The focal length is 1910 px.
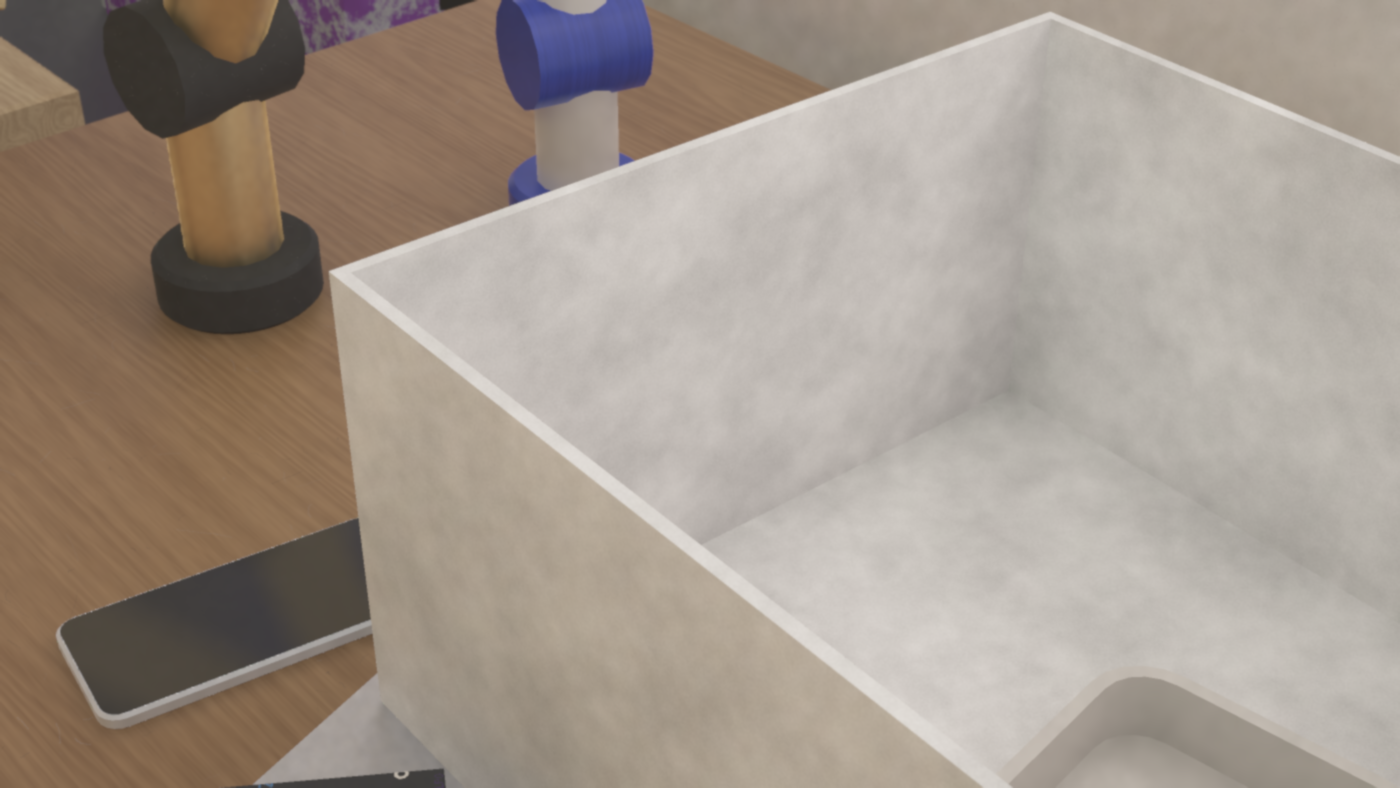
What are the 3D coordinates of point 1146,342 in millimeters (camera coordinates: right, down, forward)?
(222, -26, 951)

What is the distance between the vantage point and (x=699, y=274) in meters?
0.846

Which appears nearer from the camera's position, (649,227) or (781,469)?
(649,227)

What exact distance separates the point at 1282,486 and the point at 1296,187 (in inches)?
6.01

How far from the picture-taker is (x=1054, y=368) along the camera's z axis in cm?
101.1

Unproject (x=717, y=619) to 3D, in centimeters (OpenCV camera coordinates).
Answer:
(0.5, 6.9, 58.3)

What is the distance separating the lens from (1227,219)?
2.894ft

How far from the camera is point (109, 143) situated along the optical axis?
4.257ft

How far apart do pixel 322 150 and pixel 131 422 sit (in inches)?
12.78

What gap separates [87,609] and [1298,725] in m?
0.554

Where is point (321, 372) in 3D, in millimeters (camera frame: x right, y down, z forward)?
(-211, -12, 1065)

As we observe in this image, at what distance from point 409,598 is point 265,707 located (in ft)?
0.376

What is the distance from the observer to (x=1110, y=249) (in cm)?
94.8

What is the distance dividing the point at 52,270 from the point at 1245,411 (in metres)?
0.702

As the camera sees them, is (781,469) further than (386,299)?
Yes

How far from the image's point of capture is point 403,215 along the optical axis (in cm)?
121.6

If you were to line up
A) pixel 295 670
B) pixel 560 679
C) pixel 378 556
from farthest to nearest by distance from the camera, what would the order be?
pixel 295 670 → pixel 378 556 → pixel 560 679

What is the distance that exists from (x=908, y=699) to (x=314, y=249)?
0.471 meters

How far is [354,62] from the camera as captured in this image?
1408mm

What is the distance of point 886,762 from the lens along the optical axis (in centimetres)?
53.6

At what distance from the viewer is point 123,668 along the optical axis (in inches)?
33.54

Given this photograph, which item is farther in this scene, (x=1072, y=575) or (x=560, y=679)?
(x=1072, y=575)

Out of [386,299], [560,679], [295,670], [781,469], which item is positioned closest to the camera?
[560,679]
